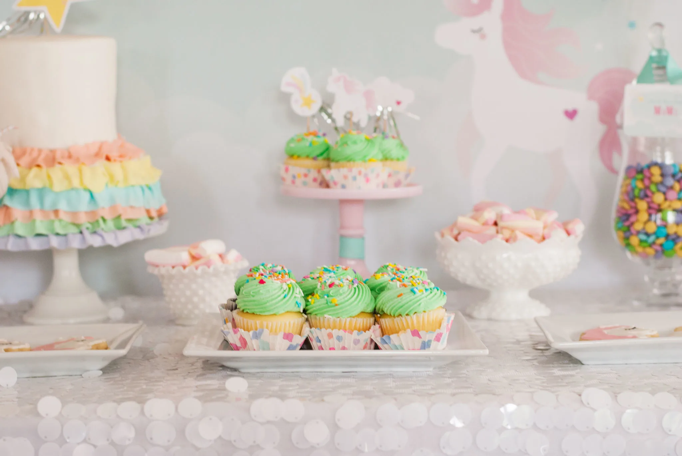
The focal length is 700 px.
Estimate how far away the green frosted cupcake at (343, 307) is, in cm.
86.6
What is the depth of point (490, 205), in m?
1.207
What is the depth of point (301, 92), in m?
1.317
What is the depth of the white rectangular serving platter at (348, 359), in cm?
84.7
